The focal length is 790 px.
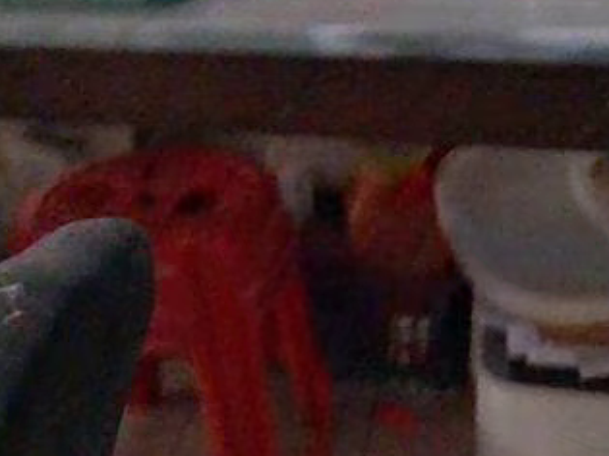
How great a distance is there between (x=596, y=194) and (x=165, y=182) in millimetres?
599

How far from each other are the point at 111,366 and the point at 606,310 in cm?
91.3

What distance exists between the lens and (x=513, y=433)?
960 millimetres

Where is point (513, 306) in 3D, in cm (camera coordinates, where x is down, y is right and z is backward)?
(9.3, 24.9, -92.5)

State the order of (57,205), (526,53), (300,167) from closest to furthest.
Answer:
(526,53), (57,205), (300,167)

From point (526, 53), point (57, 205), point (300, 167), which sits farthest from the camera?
point (300, 167)

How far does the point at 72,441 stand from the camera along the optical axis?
2.99 inches

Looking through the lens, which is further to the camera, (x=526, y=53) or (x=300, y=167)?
(x=300, y=167)

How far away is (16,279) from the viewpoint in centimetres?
7.8

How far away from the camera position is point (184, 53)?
0.57 m

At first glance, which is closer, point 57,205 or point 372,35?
point 372,35

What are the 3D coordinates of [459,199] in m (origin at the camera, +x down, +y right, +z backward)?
(-0.040, 0.217, -1.089)

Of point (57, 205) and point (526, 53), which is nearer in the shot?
point (526, 53)

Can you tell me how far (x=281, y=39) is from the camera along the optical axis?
528mm

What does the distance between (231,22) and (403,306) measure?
67.9 centimetres

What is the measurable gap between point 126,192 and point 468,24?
45.9cm

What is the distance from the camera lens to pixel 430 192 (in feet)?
3.63

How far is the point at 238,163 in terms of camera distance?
89.1 centimetres

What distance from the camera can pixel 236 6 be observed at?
579 millimetres

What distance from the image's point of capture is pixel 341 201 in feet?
3.76

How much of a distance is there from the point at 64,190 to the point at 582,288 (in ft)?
2.00

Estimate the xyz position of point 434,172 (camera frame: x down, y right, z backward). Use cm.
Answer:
(-8.0, 18.7, -112.2)

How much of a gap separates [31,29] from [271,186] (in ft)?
1.17
